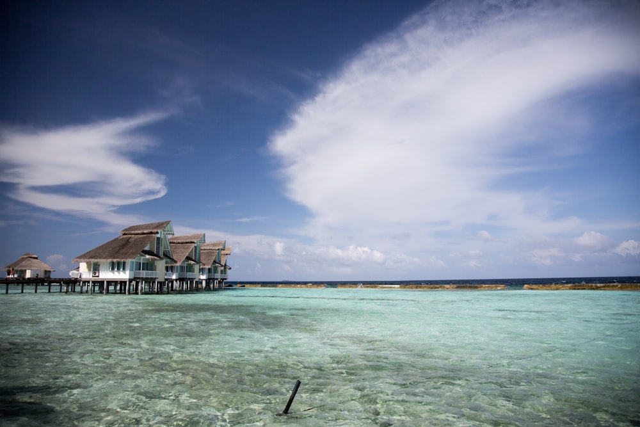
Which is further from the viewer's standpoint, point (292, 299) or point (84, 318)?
point (292, 299)

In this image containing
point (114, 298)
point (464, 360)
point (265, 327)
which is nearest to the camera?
point (464, 360)

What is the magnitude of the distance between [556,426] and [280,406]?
441 centimetres

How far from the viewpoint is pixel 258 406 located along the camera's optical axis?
21.7 ft

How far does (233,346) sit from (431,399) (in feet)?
22.7

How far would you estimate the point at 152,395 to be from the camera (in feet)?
23.4

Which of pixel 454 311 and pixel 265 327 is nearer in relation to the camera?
pixel 265 327

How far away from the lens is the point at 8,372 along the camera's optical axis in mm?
8336

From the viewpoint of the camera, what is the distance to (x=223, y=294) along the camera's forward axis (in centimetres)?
4841

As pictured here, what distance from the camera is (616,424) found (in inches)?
233

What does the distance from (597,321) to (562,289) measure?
49.9 meters

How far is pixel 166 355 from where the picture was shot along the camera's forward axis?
34.2ft

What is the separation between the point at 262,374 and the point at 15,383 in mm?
4892

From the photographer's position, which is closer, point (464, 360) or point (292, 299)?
point (464, 360)

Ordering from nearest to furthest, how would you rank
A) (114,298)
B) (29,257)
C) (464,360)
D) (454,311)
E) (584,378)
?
(584,378)
(464,360)
(454,311)
(114,298)
(29,257)

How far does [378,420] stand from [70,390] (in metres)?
5.85

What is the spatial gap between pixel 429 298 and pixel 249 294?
22278 millimetres

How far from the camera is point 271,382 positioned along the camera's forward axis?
8.09 meters

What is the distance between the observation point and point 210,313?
2227 cm

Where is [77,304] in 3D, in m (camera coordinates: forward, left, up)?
(27.39, 17.45, -6.53)

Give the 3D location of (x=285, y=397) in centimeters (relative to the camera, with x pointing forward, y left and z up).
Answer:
(717, 64, -345)

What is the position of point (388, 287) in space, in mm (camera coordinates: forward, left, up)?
(79688, -14247, -15384)

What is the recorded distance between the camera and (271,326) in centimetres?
1709
